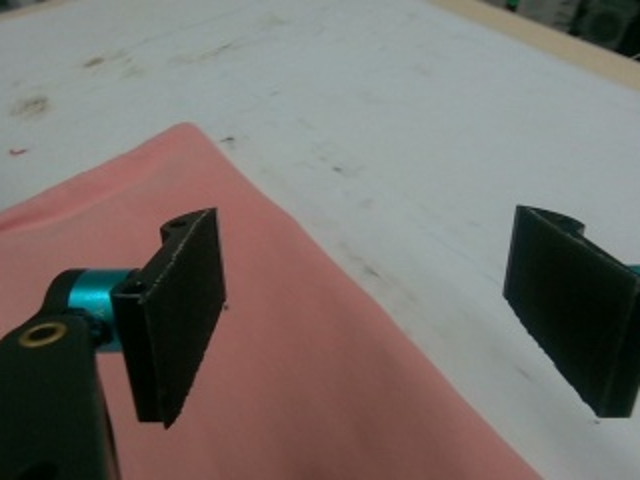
closest between point <193, 413> and point <115, 217>: point <193, 413>
point <447, 237> depth estimate (m): 0.219
depth gap point <363, 215> vs point <449, 401> (m): 0.067
lens-to-point <221, 377> distance (m): 0.174
